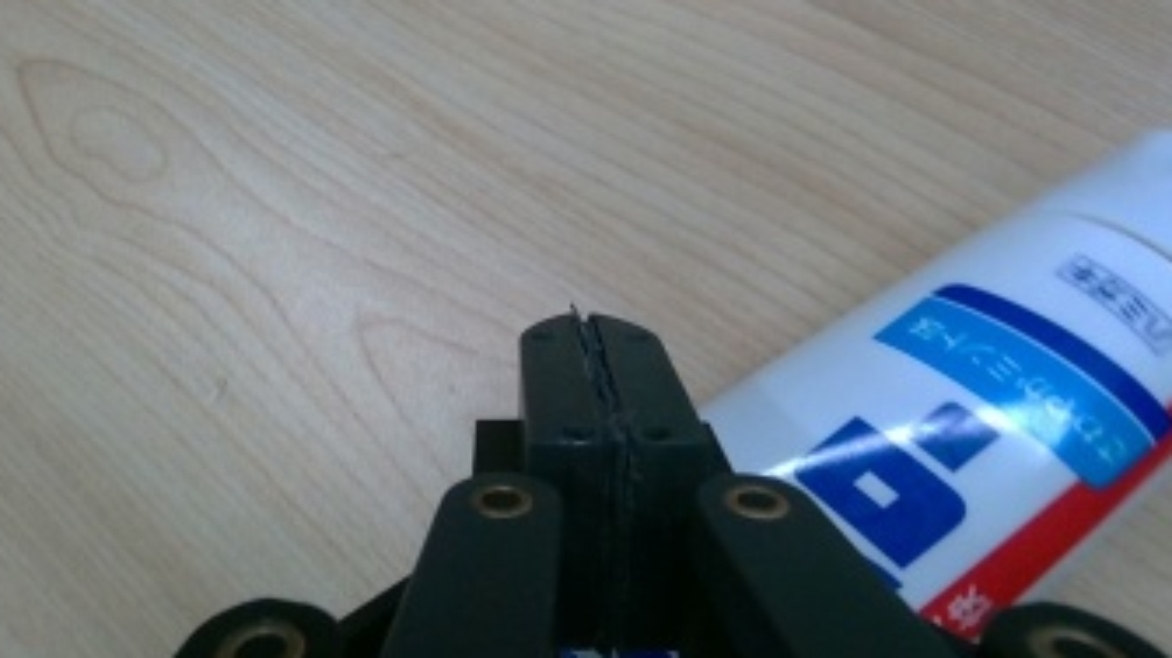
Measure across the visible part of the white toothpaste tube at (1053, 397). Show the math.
Real size ≈ 4.5 cm
Opposite edges: (959, 246), (1120, 504)
Size in the image = √((1120 − 959)² + (504 − 246)²) = 304 px
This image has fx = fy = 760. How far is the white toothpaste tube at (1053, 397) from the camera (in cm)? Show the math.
Distance = focal length × real size / size in the image = 760 × 4.5 / 304 = 11.2 cm
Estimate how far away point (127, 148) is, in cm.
15.4
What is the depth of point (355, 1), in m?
0.170
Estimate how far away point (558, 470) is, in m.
0.077
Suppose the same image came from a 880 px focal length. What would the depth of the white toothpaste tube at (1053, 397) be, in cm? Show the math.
Distance = focal length × real size / size in the image = 880 × 4.5 / 304 = 13.0 cm
